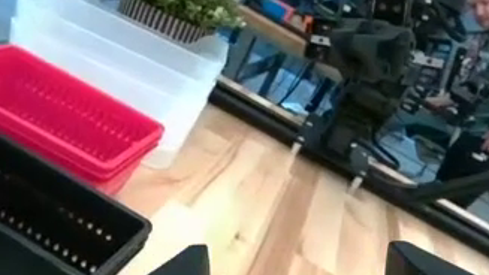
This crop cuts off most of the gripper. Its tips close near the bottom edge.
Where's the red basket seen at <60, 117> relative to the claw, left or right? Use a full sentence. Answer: Horizontally, the red basket seen at <60, 117> is offset from the gripper to the left.
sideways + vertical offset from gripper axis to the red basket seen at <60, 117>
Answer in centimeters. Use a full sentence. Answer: In the tool frame, pointing the fingers straight at the red basket seen at <60, 117> calls for a shift of 18.0 centimeters left and 3.6 centimeters down.
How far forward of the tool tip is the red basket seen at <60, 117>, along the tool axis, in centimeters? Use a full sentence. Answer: The approach-axis offset between the TCP and the red basket seen at <60, 117> is 32.0 centimeters.
